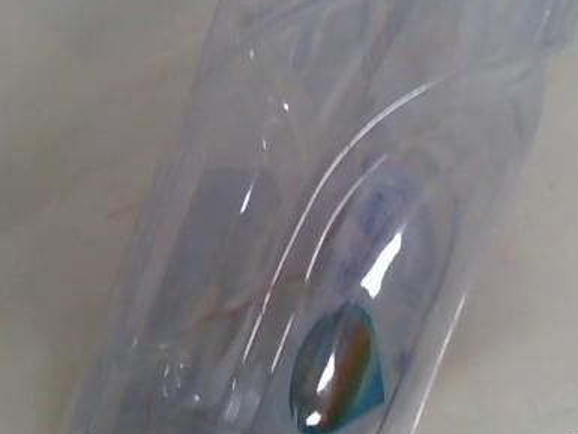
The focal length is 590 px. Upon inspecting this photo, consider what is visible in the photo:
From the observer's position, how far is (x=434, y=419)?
129mm

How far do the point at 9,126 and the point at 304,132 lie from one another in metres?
0.06

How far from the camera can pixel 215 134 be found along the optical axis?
0.13m

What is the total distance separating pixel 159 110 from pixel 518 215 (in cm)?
8.0

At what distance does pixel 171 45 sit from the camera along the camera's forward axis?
0.411 ft

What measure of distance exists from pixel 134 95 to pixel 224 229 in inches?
1.35

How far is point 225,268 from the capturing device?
0.13 m

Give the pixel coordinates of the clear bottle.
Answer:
[320,263]

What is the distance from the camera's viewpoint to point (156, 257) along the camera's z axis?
0.411 ft

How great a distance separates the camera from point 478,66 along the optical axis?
129 mm

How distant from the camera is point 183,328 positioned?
0.13 meters

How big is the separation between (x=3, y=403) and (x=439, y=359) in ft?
0.31

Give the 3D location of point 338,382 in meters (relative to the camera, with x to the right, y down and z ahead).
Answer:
(0.011, 0.036, 0.127)

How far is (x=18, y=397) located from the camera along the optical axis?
0.12 m

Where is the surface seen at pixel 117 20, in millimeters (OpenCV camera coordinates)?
(-36, -42, 125)
